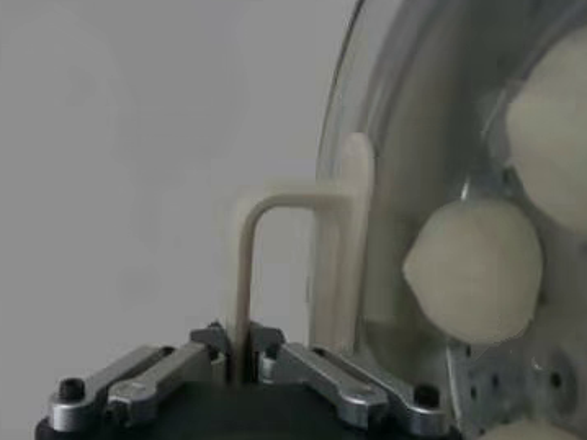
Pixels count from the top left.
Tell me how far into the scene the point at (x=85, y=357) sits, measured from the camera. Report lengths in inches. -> 20.2 in.
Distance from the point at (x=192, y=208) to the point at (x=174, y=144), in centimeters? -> 6.2 cm.
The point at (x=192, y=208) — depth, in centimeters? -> 50.0 cm.
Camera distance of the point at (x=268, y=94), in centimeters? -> 49.2 cm.
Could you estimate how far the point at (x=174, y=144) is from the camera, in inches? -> 19.0 in.
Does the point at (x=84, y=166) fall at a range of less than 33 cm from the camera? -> No.
